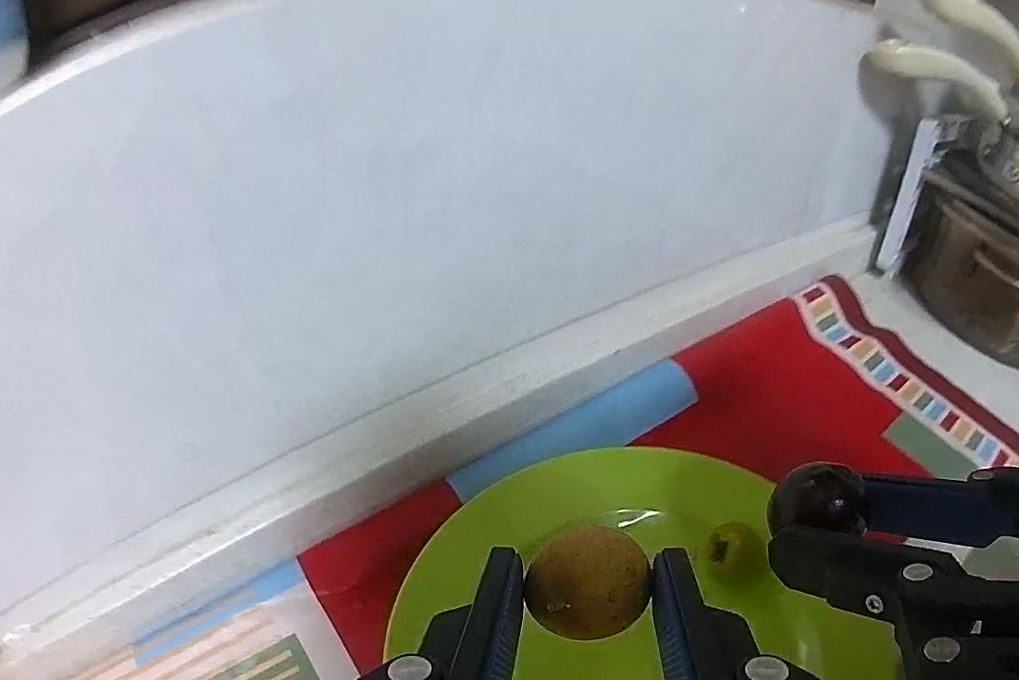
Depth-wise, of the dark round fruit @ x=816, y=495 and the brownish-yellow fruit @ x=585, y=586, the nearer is the brownish-yellow fruit.
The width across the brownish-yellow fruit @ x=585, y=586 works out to 2.6 centimeters.
